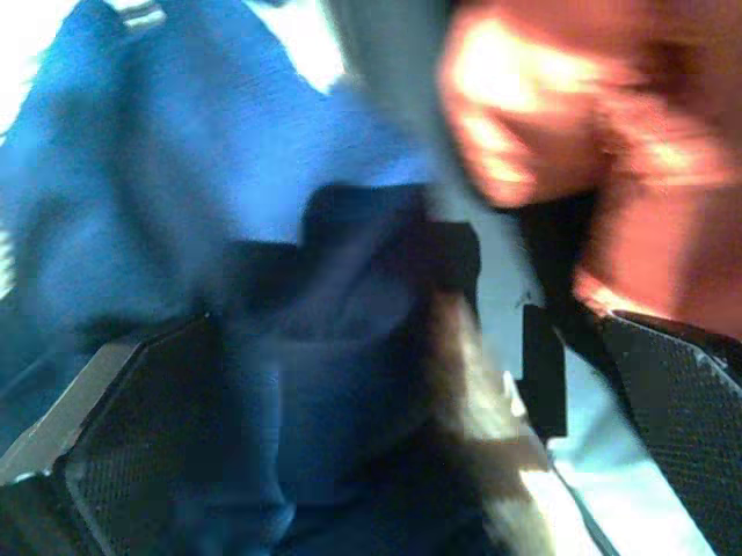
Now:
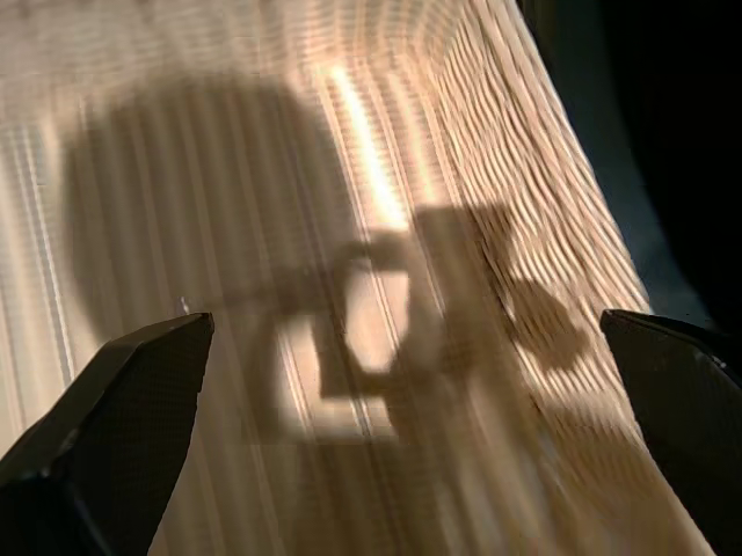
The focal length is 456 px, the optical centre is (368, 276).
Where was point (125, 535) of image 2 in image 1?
on the gripper
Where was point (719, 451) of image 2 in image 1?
on the gripper
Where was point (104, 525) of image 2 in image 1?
on the gripper
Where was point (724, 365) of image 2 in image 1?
on the gripper
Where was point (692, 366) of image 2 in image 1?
on the gripper
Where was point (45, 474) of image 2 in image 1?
on the gripper
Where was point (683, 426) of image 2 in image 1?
on the gripper
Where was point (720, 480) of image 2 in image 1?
on the gripper
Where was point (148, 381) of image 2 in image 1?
on the gripper
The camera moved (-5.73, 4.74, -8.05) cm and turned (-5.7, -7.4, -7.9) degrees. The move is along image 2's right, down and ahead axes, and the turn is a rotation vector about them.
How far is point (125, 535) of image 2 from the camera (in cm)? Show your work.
In image 1: it moves with the camera, so can't triangulate
Depth ≈ 6.7 cm
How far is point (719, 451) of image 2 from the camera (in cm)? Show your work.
In image 1: it moves with the camera, so can't triangulate
Depth ≈ 7.1 cm
